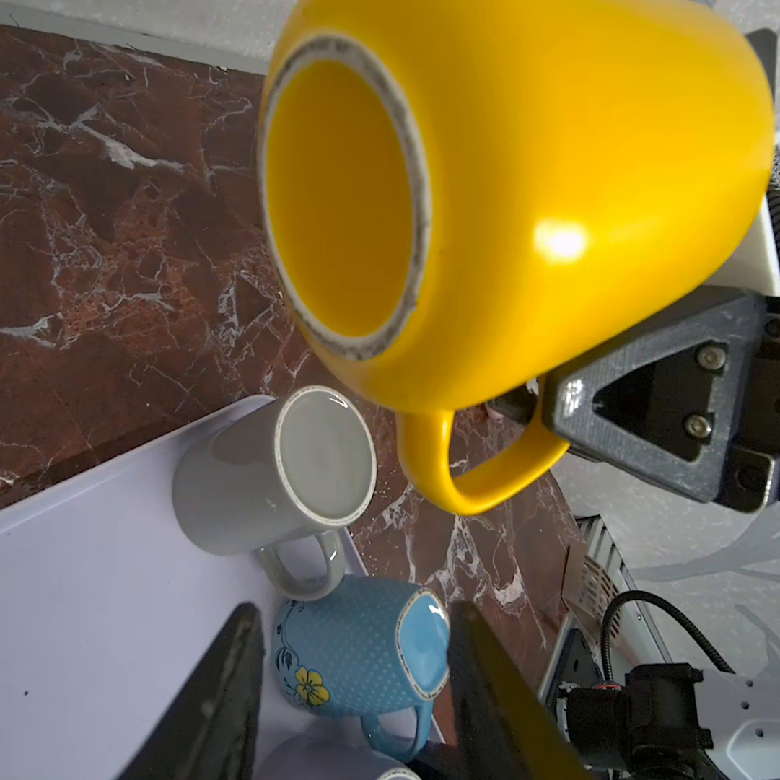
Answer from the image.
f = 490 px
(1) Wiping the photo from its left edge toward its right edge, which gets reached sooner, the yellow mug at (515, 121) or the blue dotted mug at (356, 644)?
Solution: The blue dotted mug.
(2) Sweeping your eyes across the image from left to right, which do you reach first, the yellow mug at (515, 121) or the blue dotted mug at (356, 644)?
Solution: The blue dotted mug.
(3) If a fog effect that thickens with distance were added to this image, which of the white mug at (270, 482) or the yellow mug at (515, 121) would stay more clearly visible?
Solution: The yellow mug.
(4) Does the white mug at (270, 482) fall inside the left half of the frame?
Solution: Yes.
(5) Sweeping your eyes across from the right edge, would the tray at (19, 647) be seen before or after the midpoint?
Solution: After.
